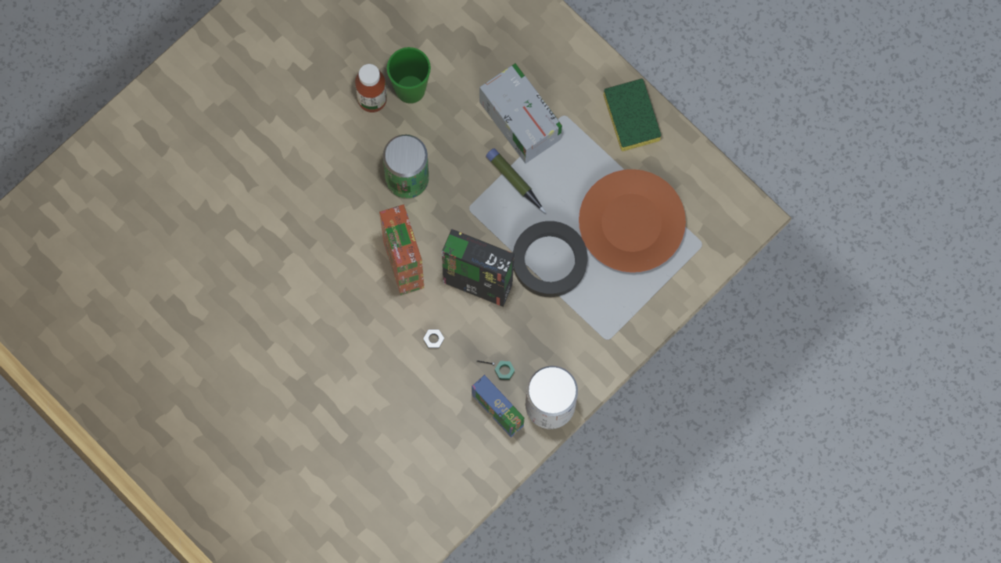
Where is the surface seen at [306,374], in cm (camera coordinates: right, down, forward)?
(-28.7, 13.9, 364.9)

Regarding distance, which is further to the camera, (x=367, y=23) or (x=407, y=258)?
(x=367, y=23)

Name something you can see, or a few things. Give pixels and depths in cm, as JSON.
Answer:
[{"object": "can", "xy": [551, 396], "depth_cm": 353.3}]

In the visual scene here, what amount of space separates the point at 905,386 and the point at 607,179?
3.183ft

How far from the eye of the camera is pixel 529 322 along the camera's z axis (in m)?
3.672

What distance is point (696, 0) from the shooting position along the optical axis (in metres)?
4.589

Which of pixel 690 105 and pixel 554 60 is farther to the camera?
pixel 690 105

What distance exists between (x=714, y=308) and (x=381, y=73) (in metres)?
1.025

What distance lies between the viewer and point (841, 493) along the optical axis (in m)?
4.369

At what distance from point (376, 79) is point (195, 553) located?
91.1 cm

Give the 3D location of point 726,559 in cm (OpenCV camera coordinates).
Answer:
(39.9, 49.0, 433.8)

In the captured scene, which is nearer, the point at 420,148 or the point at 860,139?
the point at 420,148

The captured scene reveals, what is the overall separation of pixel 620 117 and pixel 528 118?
0.151 meters

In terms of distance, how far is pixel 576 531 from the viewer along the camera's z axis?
4.347m

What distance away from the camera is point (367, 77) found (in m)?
3.638

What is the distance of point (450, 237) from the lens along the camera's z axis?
3507 mm

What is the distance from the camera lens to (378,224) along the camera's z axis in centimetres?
370.6

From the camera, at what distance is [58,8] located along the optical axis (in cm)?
457.2
